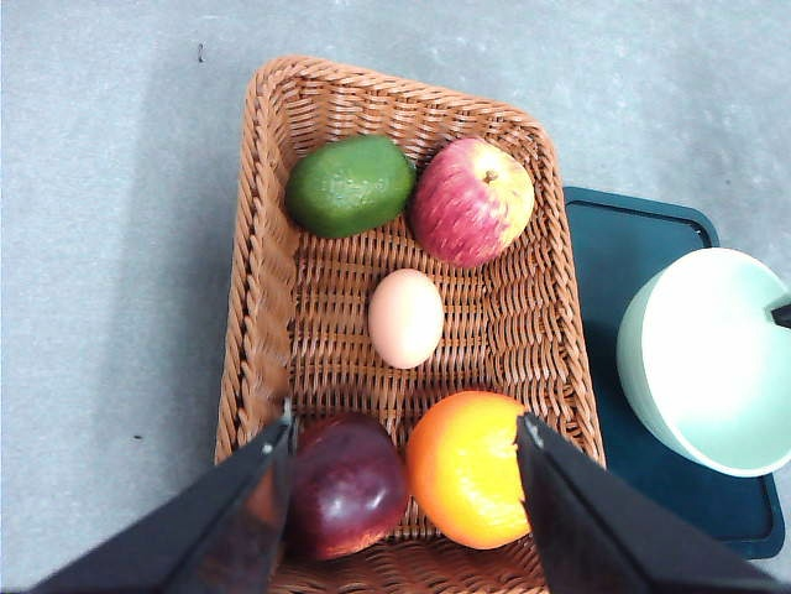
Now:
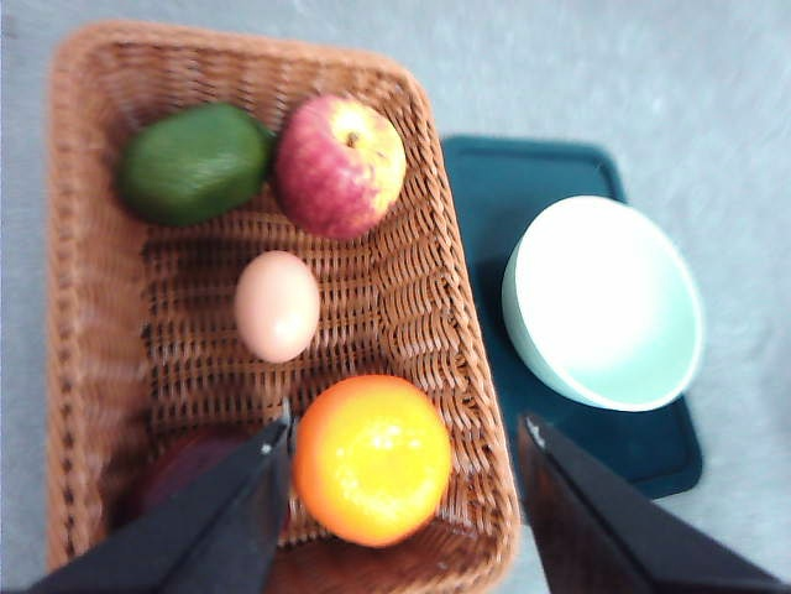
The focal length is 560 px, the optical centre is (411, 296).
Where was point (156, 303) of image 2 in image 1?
[301, 302]
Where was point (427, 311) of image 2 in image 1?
[536, 341]
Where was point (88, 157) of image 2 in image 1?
[269, 169]
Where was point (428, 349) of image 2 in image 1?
[535, 377]
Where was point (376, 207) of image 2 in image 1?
[503, 240]
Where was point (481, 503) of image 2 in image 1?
hidden
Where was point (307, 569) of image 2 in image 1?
[411, 563]
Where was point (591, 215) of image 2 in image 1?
[695, 273]
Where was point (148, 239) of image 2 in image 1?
[300, 246]
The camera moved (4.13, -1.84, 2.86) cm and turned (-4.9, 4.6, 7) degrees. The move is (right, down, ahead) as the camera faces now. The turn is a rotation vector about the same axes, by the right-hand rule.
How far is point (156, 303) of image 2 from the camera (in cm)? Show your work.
Same point in image 1: (301, 302)
Lens distortion: small
With the camera's turn undone = (301, 302) rotated by (4.9, -4.6, -7) degrees = (252, 270)
Shift in x = 252 - 156 = 96 px
Pixels from centre = 252 - 411 = -159 px
Depth = (focal length * move right - pixels from centre * move ahead) / shift = (560 * 4.13 - (-159) * 2.86) / 96 = (2312.8 - (-454.74)) / 96 = 2767.54 / 96 = 28.8 cm
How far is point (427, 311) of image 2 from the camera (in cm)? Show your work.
Same point in image 1: (536, 341)
Lens distortion: small
With the camera's turn undone = (536, 341) rotated by (4.9, -4.6, -7) degrees = (491, 280)
Shift in x = 491 - 427 = 64 px
Pixels from centre = 491 - 411 = 80 px
Depth = (focal length * move right - pixels from centre * move ahead) / shift = (560 * 4.13 - 80 * 2.86) / 64 = (2312.8 - 228.8) / 64 = 2084 / 64 = 32.6 cm
